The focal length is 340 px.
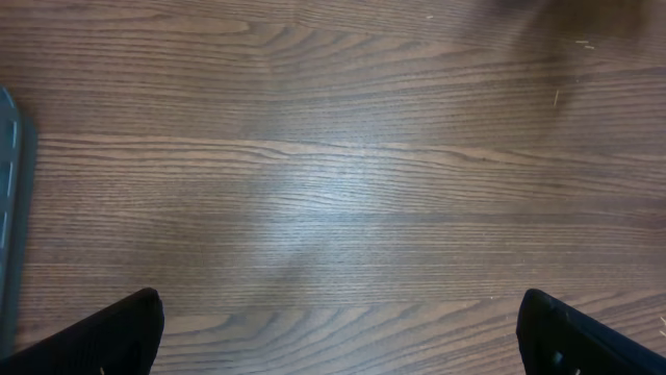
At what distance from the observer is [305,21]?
0.353 meters

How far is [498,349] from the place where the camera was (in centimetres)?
35.1

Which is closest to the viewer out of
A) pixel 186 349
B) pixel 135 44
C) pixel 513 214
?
pixel 186 349

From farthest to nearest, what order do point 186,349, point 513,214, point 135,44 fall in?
point 513,214, point 135,44, point 186,349

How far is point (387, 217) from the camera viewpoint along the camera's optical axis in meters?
0.345

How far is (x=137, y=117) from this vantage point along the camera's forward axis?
12.23 inches

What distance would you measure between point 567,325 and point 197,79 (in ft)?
1.114

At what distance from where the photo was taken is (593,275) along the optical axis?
38.4 cm

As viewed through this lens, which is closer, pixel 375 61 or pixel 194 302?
pixel 194 302

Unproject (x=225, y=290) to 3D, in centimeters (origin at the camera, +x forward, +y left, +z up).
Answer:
(30.8, 10.0, -9.3)

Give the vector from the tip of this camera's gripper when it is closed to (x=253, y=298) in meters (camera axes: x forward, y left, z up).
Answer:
(0.216, 0.074, -0.068)

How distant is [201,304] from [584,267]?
0.414 m

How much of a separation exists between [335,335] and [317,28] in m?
0.311

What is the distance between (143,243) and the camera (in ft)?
0.982

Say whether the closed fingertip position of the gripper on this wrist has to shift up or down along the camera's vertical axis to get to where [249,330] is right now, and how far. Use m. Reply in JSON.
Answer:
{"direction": "down", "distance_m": 0.096}

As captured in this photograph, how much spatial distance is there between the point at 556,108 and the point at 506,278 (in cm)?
21.2

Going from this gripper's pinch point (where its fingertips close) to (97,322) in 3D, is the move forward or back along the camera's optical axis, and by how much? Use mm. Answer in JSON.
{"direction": "back", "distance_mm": 24}

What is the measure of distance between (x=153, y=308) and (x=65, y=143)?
0.290 m

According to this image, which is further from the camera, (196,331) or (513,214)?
(513,214)

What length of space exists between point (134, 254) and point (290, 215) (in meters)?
0.142

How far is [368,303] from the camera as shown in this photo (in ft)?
1.087

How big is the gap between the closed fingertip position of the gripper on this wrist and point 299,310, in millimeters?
239

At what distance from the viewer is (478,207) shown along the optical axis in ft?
1.202

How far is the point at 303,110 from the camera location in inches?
13.44

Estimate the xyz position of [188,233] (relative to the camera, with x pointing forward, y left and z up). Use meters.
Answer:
(0.307, 0.133, -0.041)

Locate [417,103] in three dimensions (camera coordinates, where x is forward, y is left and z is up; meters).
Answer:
(0.367, -0.090, 0.092)

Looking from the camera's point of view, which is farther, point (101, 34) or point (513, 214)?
point (513, 214)
